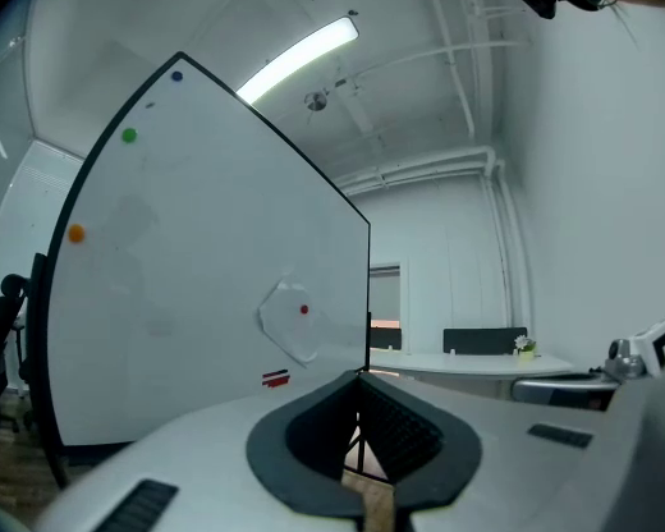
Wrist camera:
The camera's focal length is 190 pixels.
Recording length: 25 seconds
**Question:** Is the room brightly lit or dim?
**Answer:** It is fairly bright, with a glowing light fixture overhead.

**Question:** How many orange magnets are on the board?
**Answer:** Just one

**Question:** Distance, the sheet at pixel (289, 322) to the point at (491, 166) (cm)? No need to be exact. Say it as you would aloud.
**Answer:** Two hundred forty-eight centimetres

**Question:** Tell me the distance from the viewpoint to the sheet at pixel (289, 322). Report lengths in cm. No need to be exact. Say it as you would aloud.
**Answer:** Fifty-nine centimetres

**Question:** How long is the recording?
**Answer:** The recording is 25 seconds long.

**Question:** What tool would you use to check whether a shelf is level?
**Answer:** A spirit level

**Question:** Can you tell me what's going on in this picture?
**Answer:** A wide-angle view from a gripper shows an office-like room with a large whiteboard on the left, white desks and pipes running along the ceiling and wall.

